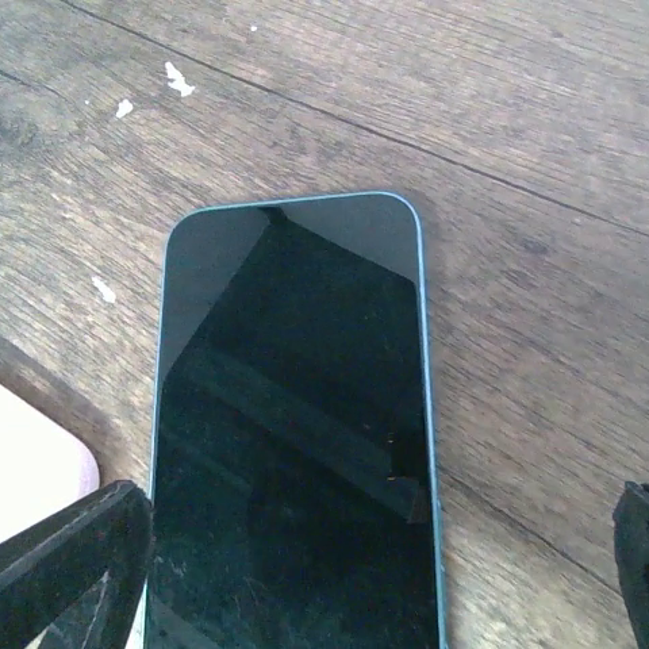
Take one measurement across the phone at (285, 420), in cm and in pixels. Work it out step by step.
True span ≈ 7.1 cm
Opposite edges: (154, 420), (431, 420)
Span in pixels = 431 − 154 = 277 px
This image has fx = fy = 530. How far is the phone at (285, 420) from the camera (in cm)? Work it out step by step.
Depth = focal length × true span ÷ span in pixels = 530 × 7.1 ÷ 277 = 13.6 cm
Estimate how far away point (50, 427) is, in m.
0.14
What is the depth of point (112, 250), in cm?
15.7
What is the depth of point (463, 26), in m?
0.16
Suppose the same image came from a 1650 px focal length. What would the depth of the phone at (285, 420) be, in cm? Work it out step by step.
Depth = focal length × true span ÷ span in pixels = 1650 × 7.1 ÷ 277 = 42.3 cm
